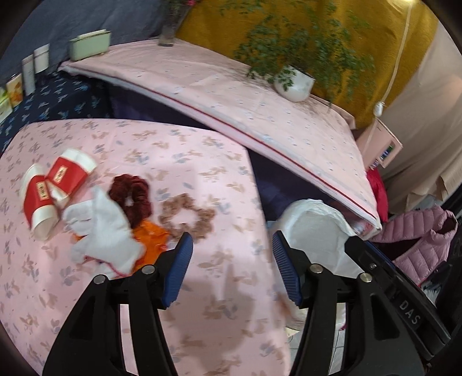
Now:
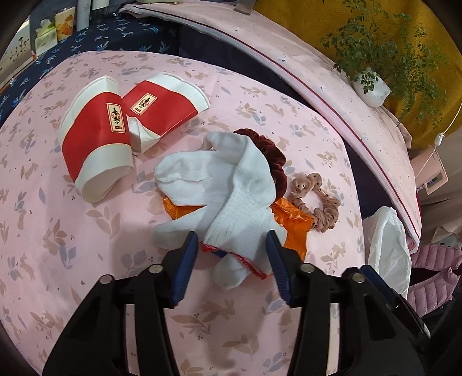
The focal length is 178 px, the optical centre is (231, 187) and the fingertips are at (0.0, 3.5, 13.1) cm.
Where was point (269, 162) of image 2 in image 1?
[132, 197]
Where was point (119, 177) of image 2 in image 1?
[52, 224]
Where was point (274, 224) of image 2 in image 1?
[129, 241]
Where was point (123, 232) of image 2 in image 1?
[59, 256]
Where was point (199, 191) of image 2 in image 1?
[90, 225]
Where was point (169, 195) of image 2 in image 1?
[74, 231]
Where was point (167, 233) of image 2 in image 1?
[75, 254]
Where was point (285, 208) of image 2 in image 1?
[148, 228]
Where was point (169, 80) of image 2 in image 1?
[72, 153]
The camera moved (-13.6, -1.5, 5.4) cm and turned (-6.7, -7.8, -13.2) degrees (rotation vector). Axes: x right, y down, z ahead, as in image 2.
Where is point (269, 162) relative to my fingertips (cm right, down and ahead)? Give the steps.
Match in image 1: (132, 197)
Lens distortion: too large to triangulate
Depth by eye ~ 17.2 cm
Right of the camera = (x - centre x) * depth / focal length = (269 - 231) * 17.2 / 178 = 3.7 cm
Down from the camera = (y - centre y) * depth / focal length = (162 - 187) * 17.2 / 178 = -2.4 cm
Offset = (right, down, depth) - fingertips = (3.7, -2.4, 17.2) - (0.0, 3.5, 13.1) = (3.7, -5.9, 4.1) cm
Between the fingers? no
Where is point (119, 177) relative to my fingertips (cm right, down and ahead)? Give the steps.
Match in image 1: (52, 224)
Lens distortion: too large to triangulate
Depth by eye ~ 12.1 cm
Right of the camera ~ -8.9 cm
Down from the camera ~ -0.8 cm
Offset = (right, down, depth) - fingertips = (-8.9, -0.8, 12.1) - (0.0, 3.5, 13.1) = (-8.9, -4.3, -1.0) cm
Between the fingers? no
